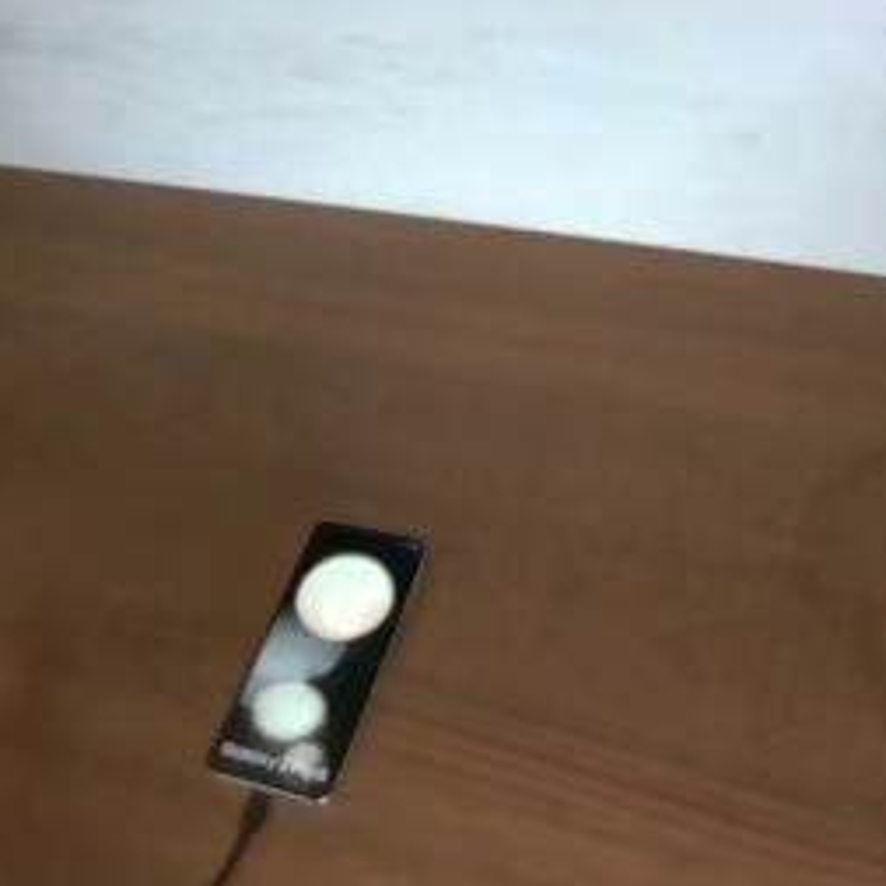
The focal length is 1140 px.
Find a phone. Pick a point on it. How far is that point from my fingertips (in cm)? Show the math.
Where the fingertips would meet: at (421, 841), depth ≈ 9.5 cm
Phone: at (306, 688), depth ≈ 61.4 cm
Ahead = object depth - fingertip depth = 61.4 - 9.5 = 51.9 cm
Right of the fingertips ≈ -6.3 cm
Down from the fingertips ≈ 10.8 cm
Distance = √(ahead² + right² + down²) = √(51.9² + (-6.3)² + 10.8²) = 53.4 cm
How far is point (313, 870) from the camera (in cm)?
55.2
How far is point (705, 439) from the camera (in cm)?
70.5
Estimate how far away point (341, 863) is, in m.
0.553
